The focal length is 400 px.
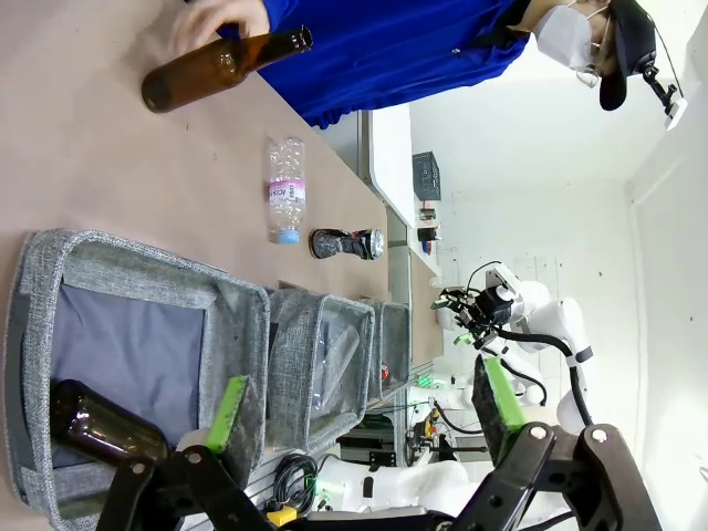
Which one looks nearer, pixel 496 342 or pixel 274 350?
pixel 274 350

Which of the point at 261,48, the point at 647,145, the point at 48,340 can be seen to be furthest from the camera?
the point at 647,145

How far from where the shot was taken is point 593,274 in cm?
306.8

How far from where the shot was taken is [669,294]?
231.7 centimetres

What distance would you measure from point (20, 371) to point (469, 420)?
7.026ft

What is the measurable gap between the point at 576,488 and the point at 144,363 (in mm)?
389

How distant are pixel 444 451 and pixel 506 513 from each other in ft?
8.207

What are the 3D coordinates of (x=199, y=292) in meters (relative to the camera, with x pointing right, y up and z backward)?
(-0.173, -0.024, -0.428)

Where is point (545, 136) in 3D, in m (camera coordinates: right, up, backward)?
(1.292, 0.907, -2.389)

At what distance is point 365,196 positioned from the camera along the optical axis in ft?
3.503

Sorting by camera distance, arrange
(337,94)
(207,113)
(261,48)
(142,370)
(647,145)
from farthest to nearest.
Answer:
(647,145) → (337,94) → (207,113) → (142,370) → (261,48)

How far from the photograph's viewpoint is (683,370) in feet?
6.830

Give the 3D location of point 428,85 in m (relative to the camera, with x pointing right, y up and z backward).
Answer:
(0.145, 0.359, -0.712)

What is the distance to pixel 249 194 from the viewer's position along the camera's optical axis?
0.561m

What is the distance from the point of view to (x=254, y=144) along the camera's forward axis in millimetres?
576

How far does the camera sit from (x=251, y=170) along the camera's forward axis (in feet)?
1.864

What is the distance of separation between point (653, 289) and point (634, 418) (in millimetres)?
1202

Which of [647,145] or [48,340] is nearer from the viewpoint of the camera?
[48,340]

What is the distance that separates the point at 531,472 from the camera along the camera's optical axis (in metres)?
0.078

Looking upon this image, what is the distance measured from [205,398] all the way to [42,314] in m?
0.269

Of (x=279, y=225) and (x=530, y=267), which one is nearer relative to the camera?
(x=279, y=225)

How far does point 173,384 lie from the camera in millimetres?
396

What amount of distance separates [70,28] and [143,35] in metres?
0.104
